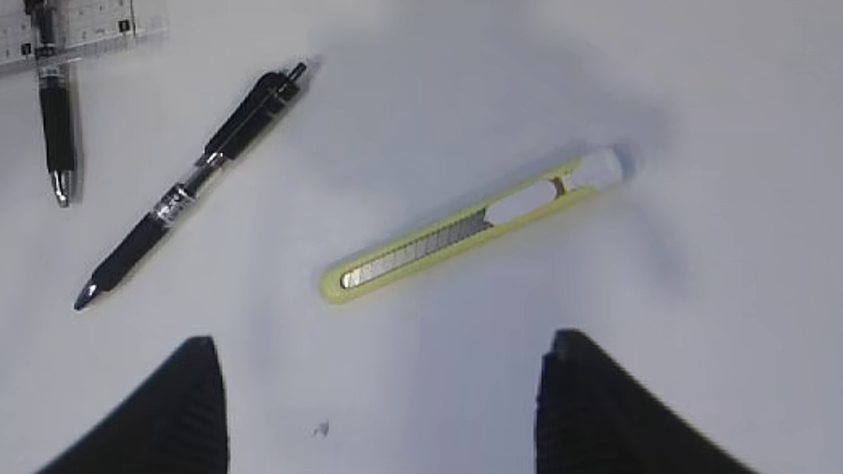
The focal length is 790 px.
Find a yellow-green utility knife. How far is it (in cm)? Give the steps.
Position in the image: (571, 181)
Edge pixels: (321, 292), (619, 161)
Size in the image = √((619 − 321)² + (292 − 161)²) = 326 px
Physical size ≈ 12.8 cm
Depth = focal length × physical size ÷ size in the image = 790 × 12.8 ÷ 326 = 31.0 cm
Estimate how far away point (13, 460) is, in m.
0.361
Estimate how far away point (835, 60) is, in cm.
28.5
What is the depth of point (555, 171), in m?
0.298
